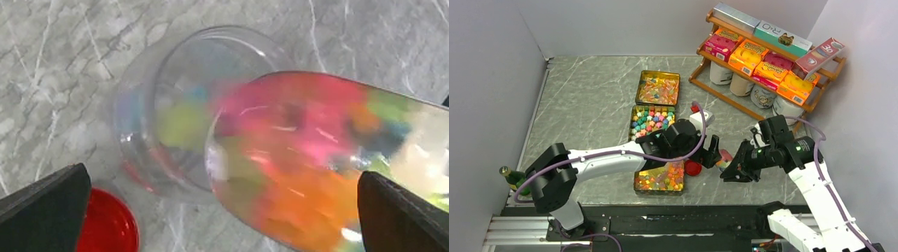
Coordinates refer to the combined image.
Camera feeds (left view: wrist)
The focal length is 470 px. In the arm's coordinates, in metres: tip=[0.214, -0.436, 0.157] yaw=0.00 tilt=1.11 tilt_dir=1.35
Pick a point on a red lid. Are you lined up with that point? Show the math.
Red lid: pixel (103, 248)
Going straight down, the gripper lands at: (134, 194)
Gap right in the image ~ -0.017 m
Gap up in the image ~ -0.030 m
Image right, in the arm's axes = (cos(yaw), sin(yaw)) = (cos(0.00), sin(0.00)) = (1.000, 0.000)
Image up, in the arm's axes = (-sin(yaw), cos(yaw)) = (0.000, 1.000)
Move = gap right * image right + gap up * image up = -0.017 * (1.000, 0.000) + (-0.030) * (0.000, 1.000) = (-0.017, -0.030) m
New position = tip + move = (0.214, -0.436) + (-0.017, -0.030) = (0.197, -0.466) m
Length of the move = sqrt((-0.017)**2 + (-0.030)**2) = 0.034 m
Lined up (within 0.02 m)? 0.034 >= 0.02, so no
